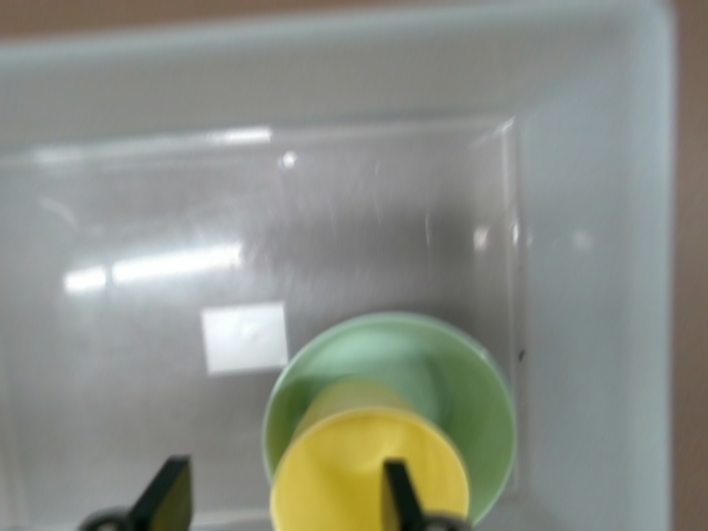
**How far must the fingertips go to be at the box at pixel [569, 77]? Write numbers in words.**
two hundred three millimetres

